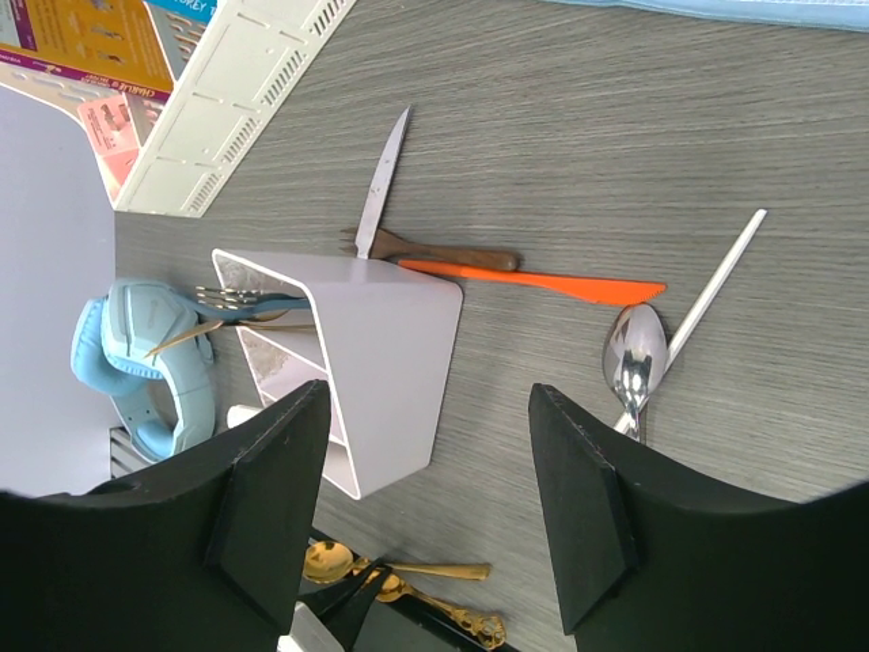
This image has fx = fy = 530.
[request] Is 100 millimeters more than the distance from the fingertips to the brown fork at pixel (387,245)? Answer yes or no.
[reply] No.
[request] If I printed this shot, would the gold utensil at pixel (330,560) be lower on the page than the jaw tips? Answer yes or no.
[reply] Yes.
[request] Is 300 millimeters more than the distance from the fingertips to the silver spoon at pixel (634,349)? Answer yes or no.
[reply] Yes.
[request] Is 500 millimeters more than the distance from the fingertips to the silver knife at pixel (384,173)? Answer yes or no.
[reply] Yes.
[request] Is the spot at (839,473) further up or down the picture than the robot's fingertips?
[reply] Down.
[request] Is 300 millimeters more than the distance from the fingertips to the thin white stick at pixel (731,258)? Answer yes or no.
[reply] Yes.
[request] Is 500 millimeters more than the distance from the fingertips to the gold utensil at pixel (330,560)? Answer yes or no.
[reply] Yes.
